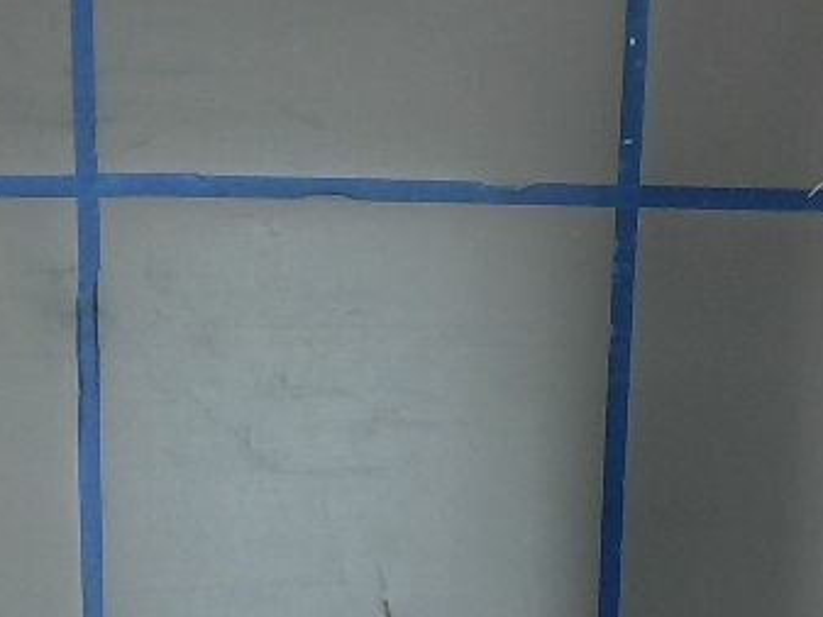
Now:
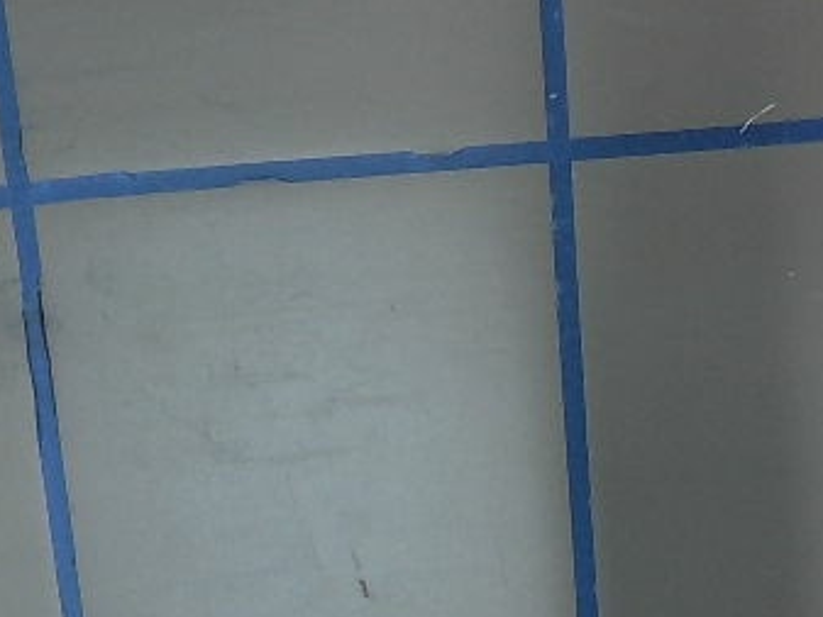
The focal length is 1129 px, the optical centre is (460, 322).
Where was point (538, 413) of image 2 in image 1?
[579, 453]
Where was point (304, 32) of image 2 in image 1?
[387, 54]
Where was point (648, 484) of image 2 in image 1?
[680, 533]
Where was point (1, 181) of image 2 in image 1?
[70, 170]
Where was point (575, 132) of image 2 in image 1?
[645, 180]
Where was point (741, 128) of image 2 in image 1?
[809, 192]
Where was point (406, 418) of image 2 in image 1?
[447, 445]
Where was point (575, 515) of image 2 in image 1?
[604, 558]
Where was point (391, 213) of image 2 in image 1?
[455, 241]
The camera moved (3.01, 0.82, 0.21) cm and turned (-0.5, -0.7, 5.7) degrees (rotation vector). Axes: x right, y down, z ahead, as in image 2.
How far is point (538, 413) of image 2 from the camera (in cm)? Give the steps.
Match in image 1: (579, 453)
Lens distortion: small
With the camera's turn undone = (579, 453) rotated by (0.5, 0.7, -5.7) degrees = (605, 430)
Disparity in x = 605 - 538 = 67 px
Pixels from centre = 605 - 460 = 145 px
Depth = (focal length × move right - pixels from centre × move ahead) / disparity = (1129 × 3.01 - 145 × 0.21) / 67 = (3398.29 - 30.45) / 67 = 3367.84 / 67 = 50.3 cm
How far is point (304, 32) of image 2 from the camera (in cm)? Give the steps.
Match in image 1: (387, 54)
Lens distortion: small
With the camera's turn undone = (387, 54) rotated by (0.5, 0.7, -5.7) degrees = (374, 52)
Disparity in x = 374 - 304 = 70 px
Pixels from centre = 374 - 460 = -86 px
Depth = (focal length × move right - pixels from centre × move ahead) / disparity = (1129 × 3.01 - (-86) × 0.21) / 70 = (3398.29 - (-18.06)) / 70 = 3416.35 / 70 = 48.8 cm
